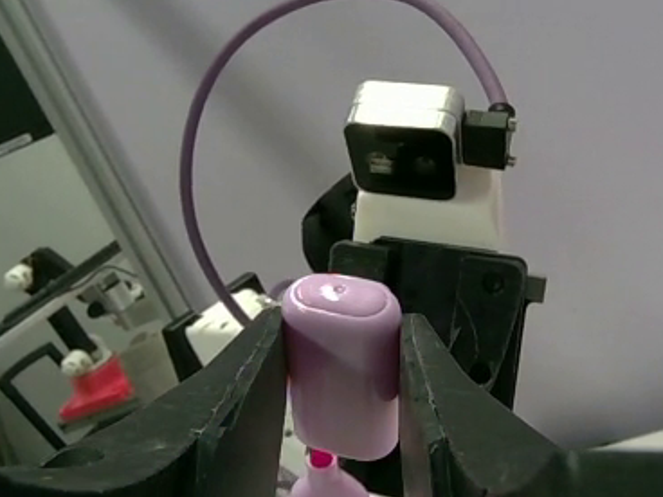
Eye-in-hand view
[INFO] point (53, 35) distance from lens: 70.7 cm.
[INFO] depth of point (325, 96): 68.6 cm.
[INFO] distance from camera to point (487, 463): 7.3 cm.
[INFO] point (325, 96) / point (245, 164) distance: 10.9 cm.
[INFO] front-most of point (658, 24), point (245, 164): Point (658, 24).
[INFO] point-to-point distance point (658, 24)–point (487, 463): 65.2 cm.
